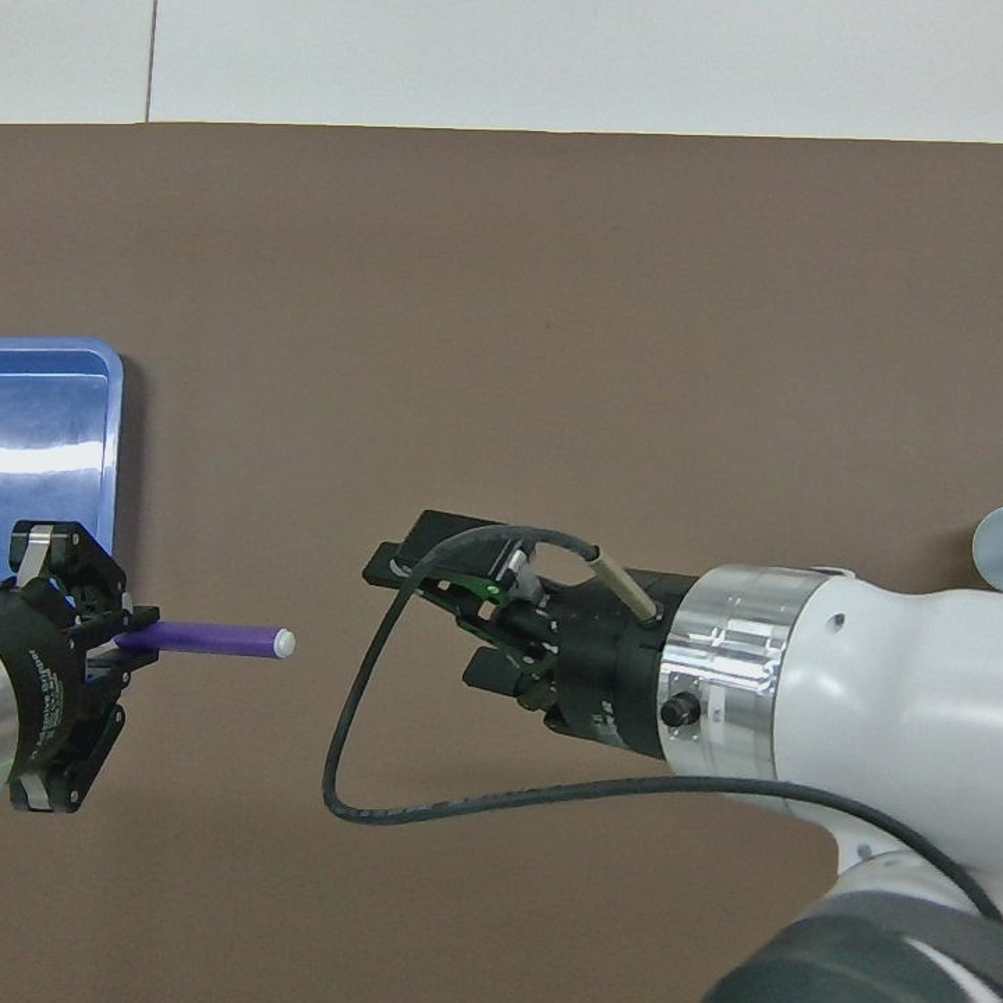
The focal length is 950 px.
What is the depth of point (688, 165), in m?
0.931
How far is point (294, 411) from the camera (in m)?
0.893
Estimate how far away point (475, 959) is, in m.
0.821
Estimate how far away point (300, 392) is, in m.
0.896
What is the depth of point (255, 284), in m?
0.905
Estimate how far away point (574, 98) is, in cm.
93.7
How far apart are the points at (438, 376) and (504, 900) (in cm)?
47.3
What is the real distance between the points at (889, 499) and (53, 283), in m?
0.809
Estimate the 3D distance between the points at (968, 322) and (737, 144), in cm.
28.1
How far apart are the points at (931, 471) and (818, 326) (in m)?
0.172
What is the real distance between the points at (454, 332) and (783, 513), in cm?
35.2
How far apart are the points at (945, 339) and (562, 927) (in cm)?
64.2
